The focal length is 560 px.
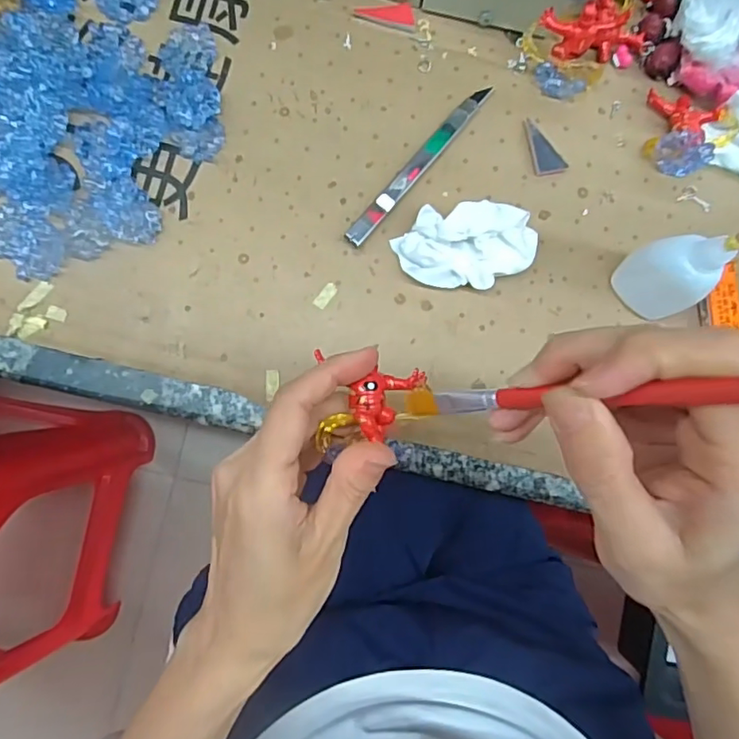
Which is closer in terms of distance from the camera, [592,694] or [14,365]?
[14,365]

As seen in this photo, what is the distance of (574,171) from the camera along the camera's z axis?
0.369m

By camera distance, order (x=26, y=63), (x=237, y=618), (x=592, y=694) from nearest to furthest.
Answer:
(x=237, y=618), (x=26, y=63), (x=592, y=694)

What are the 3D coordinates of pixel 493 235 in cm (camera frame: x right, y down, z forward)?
(7.3, -7.9, 32.9)

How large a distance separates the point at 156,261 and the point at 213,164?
71 millimetres

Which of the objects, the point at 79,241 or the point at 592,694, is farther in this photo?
the point at 592,694

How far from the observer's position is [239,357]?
13.53 inches

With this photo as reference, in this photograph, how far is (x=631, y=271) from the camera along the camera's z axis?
1.123ft

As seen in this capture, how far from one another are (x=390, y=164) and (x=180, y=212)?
5.34 inches

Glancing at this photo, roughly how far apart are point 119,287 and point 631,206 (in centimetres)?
33.1

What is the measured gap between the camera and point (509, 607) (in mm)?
433

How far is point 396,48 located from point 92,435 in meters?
0.804

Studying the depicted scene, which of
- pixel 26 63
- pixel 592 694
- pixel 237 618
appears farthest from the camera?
pixel 592 694

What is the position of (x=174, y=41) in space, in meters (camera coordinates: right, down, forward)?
(-0.124, -0.208, 0.355)

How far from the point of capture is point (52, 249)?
0.330 meters

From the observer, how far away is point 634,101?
0.380 meters

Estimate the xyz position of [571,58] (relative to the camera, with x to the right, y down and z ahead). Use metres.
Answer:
(0.127, -0.195, 0.351)

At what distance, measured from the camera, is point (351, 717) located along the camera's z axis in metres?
0.340

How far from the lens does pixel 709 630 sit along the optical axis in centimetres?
21.4

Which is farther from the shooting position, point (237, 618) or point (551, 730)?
point (551, 730)

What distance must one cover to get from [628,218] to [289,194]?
0.728 feet

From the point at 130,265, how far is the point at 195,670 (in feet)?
0.746

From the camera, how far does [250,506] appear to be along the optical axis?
215mm
